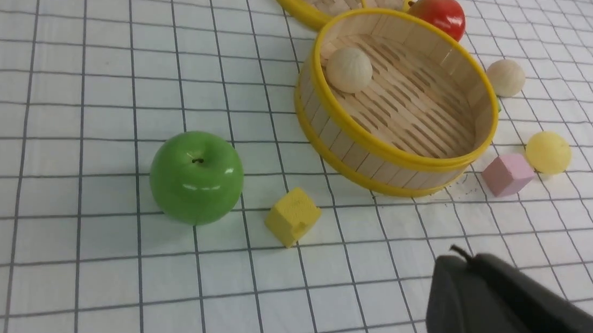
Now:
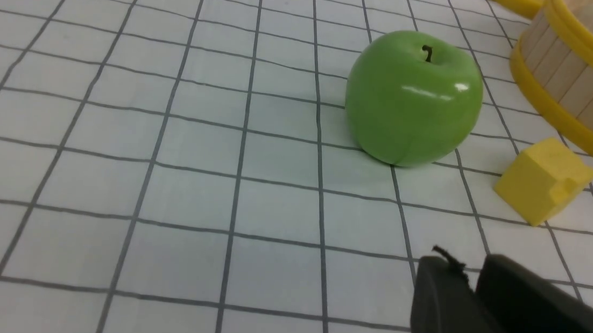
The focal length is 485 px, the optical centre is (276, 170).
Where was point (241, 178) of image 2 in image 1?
[80, 261]
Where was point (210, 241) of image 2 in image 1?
[62, 320]
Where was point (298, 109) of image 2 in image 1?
[121, 184]
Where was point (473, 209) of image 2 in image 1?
[248, 244]
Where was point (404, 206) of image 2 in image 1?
[200, 254]
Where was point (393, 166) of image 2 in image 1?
[194, 221]
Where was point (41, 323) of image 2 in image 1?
out of view
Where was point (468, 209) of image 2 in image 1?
[245, 245]
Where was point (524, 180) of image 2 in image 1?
[277, 223]
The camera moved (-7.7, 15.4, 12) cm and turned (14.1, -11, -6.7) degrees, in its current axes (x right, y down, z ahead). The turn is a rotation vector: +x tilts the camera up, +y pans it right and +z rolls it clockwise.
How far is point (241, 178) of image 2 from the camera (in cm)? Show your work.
In image 1: (80, 261)
Lens distortion: small
Without the rotation = (80, 261) rotated by (-14.1, 11, 6.7) degrees = (156, 364)
Parallax in y = 364 - 178 = 186 px
Pixels from centre = 364 - 170 = 194 px
Depth = (focal length * move down - pixels from centre * move ahead) / parallax = (485 * 15.4 - 194 * 12) / 186 = (7469 - 2328) / 186 = 5141 / 186 = 27.6 cm
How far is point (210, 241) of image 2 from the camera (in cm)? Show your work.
In image 1: (62, 320)
Lens distortion: small
Without the rotation = (62, 320) rotated by (-14.1, 11, 6.7) degrees = (127, 425)
Parallax in y = 425 - 241 = 184 px
Pixels from centre = 425 - 170 = 255 px
Depth = (focal length * move down - pixels from centre * move ahead) / parallax = (485 * 15.4 - 255 * 12) / 184 = (7469 - 3060) / 184 = 4409 / 184 = 24.0 cm
